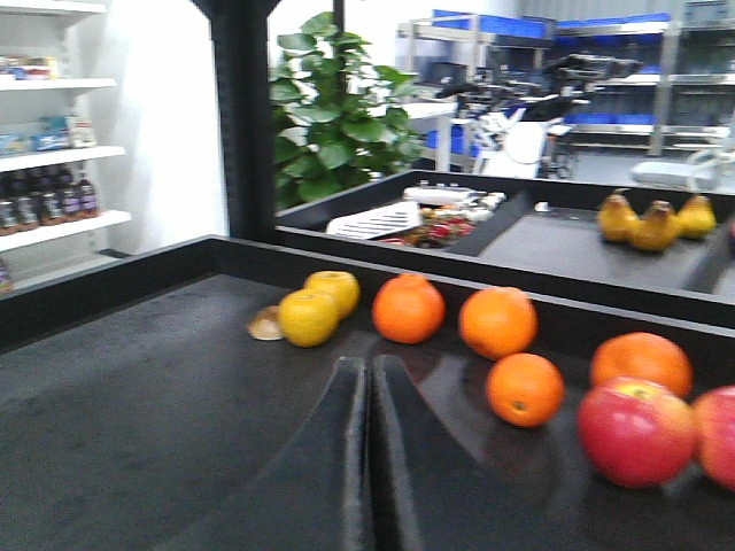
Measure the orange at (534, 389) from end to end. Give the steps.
Physical size ≈ 7.8 cm
Edges: (486, 389), (564, 389)
Size in pixels = 564 − 486 = 78 px
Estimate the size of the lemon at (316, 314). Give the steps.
Physical size ≈ 7.9 cm
Edges: (280, 325), (337, 309)
Size in pixels = √((337 − 280)² + (325 − 309)²) = 59 px
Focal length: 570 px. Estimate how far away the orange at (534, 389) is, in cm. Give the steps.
Depth = focal length × physical size / size in pixels = 570 × 7.8 / 78 = 57.0 cm
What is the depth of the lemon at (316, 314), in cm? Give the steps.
Depth = focal length × physical size / size in pixels = 570 × 7.9 / 59 = 76.3 cm
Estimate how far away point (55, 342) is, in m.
0.799
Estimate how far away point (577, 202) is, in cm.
146.0
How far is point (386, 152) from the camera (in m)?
2.574
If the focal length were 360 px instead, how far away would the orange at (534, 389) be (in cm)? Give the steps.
Depth = focal length × physical size / size in pixels = 360 × 7.8 / 78 = 36.0 cm
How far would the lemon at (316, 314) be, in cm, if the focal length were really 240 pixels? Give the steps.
Depth = focal length × physical size / size in pixels = 240 × 7.9 / 59 = 32.1 cm
